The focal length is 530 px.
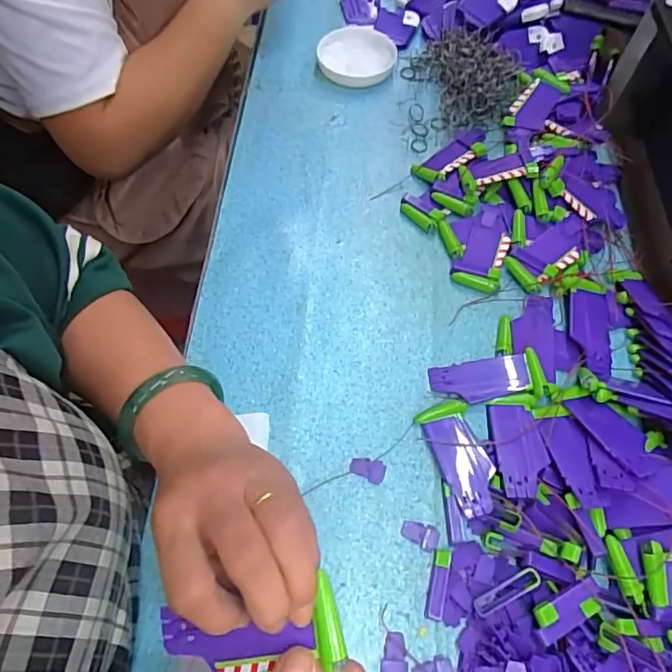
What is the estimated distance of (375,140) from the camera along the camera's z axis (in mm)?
579

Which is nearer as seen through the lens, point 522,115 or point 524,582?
point 524,582

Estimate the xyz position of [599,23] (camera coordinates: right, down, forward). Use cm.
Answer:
(29.3, -34.9, 59.3)

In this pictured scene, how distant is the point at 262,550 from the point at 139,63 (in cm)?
58.6

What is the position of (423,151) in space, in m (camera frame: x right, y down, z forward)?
(0.095, -0.200, 0.575)

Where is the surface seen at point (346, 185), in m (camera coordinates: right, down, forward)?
(0.011, -0.155, 0.548)

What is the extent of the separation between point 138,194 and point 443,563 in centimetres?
62.0

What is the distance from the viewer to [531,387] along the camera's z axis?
430 millimetres

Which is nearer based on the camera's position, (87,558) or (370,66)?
(87,558)

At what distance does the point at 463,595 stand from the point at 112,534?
23.4cm

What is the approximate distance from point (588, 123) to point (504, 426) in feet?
1.11

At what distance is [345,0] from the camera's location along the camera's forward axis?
0.71 metres

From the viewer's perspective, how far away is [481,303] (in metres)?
0.48

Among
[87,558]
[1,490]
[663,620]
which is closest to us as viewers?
[1,490]

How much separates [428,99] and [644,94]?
0.717ft

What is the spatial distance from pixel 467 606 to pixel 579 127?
18.41 inches

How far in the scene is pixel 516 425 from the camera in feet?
1.37

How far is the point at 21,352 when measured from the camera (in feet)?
0.93

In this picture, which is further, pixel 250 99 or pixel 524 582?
pixel 250 99

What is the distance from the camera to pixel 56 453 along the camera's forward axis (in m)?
0.26

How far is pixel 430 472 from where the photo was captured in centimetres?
41.0

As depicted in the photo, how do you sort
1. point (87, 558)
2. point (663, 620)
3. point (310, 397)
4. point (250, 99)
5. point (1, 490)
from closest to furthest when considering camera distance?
point (1, 490)
point (87, 558)
point (663, 620)
point (310, 397)
point (250, 99)

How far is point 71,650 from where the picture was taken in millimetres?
252
